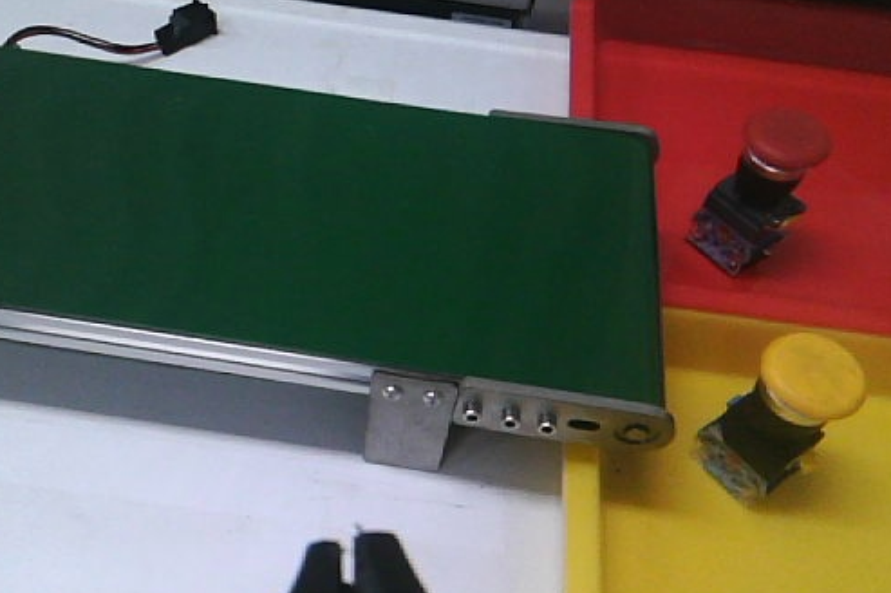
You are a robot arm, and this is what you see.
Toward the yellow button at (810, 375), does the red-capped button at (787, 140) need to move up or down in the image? down
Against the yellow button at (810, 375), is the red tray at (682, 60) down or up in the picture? up
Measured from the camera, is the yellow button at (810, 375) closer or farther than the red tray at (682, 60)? closer
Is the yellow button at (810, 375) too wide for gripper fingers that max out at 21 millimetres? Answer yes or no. yes
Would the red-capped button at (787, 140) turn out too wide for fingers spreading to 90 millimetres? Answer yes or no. no
